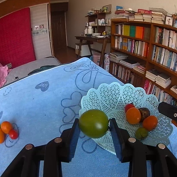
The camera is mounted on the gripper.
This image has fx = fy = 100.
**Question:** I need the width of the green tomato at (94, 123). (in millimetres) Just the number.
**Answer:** 32

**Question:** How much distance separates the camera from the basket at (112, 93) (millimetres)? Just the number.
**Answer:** 284

